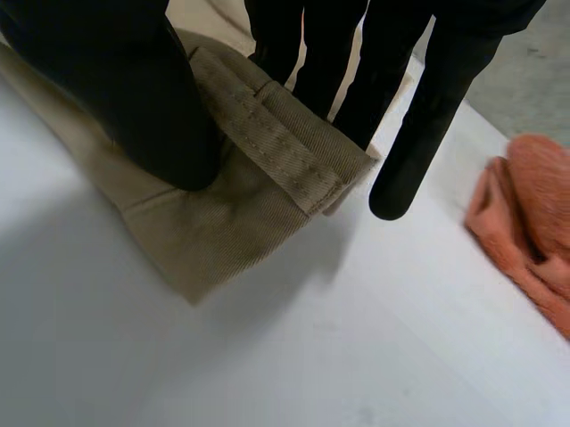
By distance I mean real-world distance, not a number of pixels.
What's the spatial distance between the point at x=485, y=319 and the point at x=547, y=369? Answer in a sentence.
Measured in 3D, the distance from the point at x=485, y=319 to the point at x=547, y=369 is 4.8 centimetres.
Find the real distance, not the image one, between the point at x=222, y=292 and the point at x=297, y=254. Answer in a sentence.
The real-world distance between the point at x=222, y=292 and the point at x=297, y=254 is approximately 4.3 centimetres.
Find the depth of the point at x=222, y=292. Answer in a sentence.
Looking through the camera, the point at x=222, y=292 is about 12.9 centimetres away.
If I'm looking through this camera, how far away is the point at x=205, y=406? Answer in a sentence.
The point at x=205, y=406 has a depth from the camera of 10.3 centimetres.
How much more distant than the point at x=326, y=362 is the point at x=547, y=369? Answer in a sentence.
Taking the point at x=326, y=362 as the reference, the point at x=547, y=369 is farther away by 7.5 centimetres.
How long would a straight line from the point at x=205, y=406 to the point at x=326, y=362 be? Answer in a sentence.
Between the point at x=205, y=406 and the point at x=326, y=362, the distance is 4.9 centimetres.
